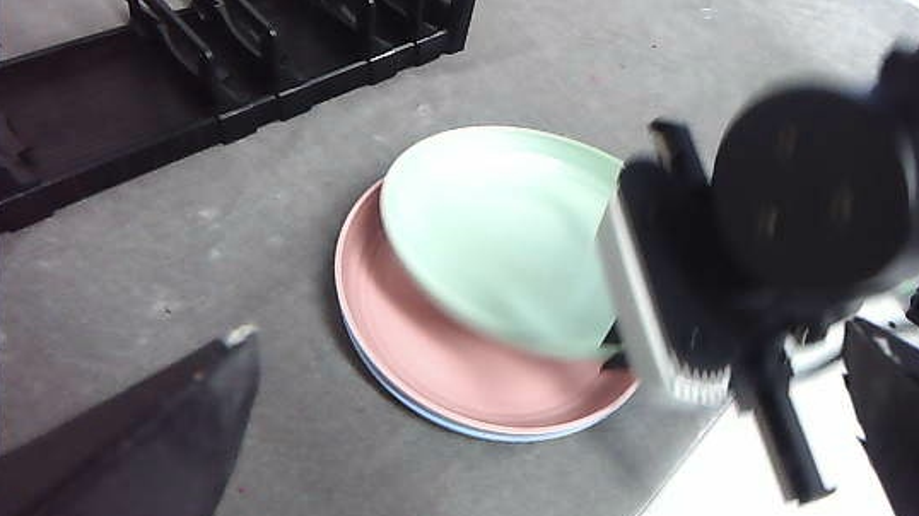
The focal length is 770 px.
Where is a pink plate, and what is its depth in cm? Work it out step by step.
Location: (477, 381)
Endpoints: (337, 251), (573, 429)
Size in the image = √((573 − 337)² + (429 − 251)²) = 296 px
Actual size ≈ 16.8 cm
Depth = focal length × actual size / size in the image = 770 × 16.8 / 296 = 43.7 cm
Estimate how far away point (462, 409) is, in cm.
43.1
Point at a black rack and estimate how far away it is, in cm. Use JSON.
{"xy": [98, 108], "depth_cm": 50.1}
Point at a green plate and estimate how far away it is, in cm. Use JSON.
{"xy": [492, 211], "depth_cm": 52.2}
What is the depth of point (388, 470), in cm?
40.9
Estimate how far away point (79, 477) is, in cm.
8.3
